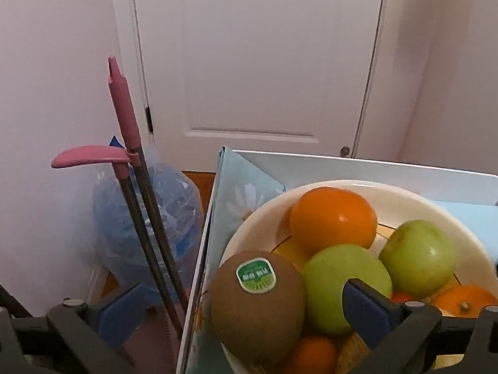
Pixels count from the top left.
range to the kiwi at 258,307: 0.17 meters
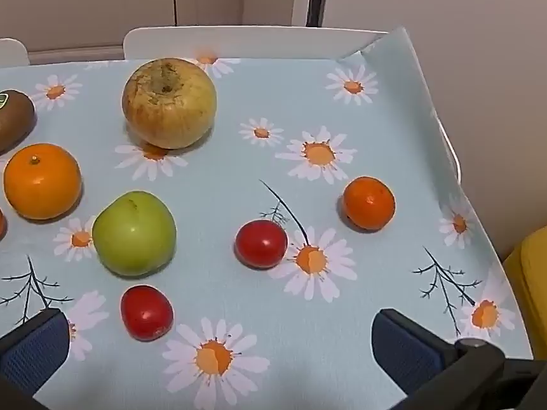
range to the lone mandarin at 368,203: 0.31 meters
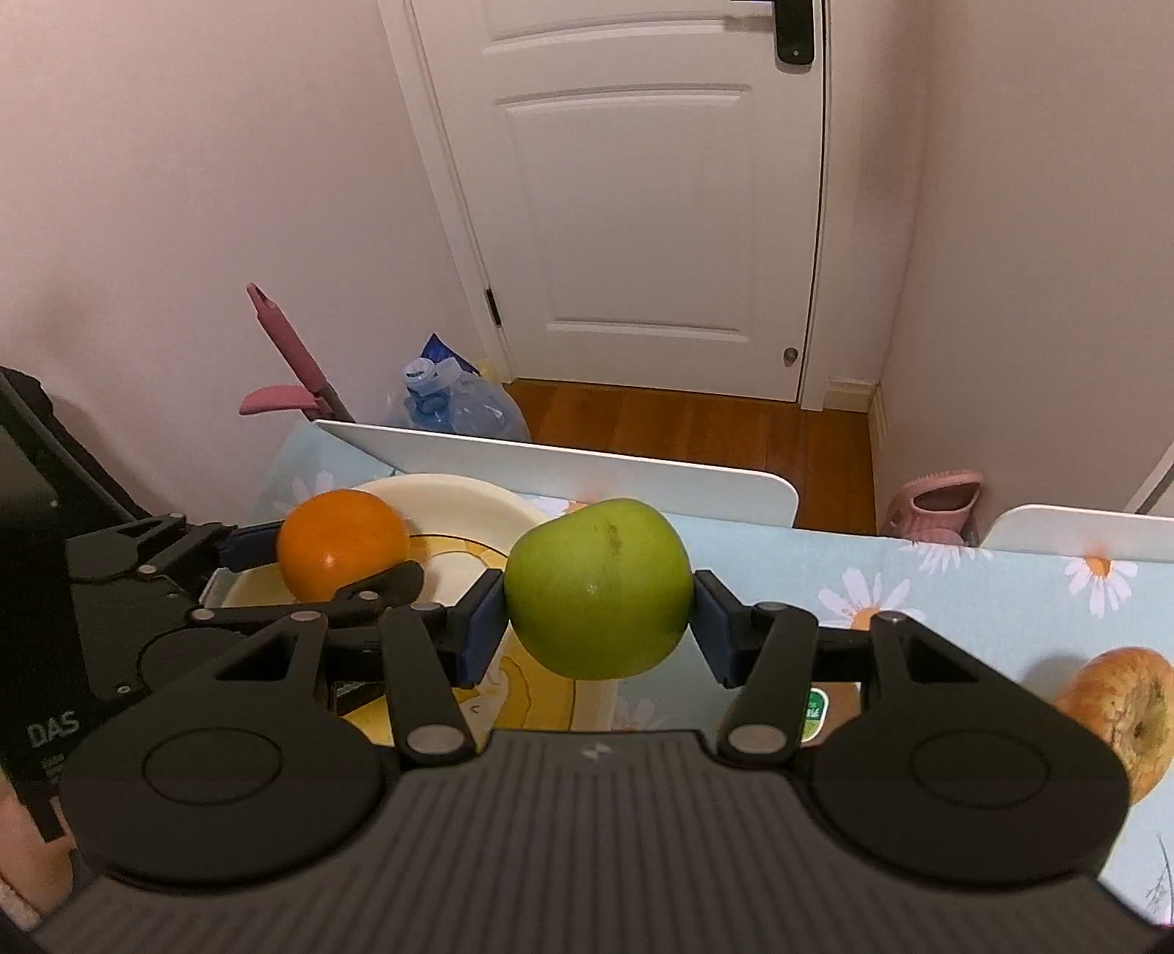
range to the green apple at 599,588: 0.11 meters
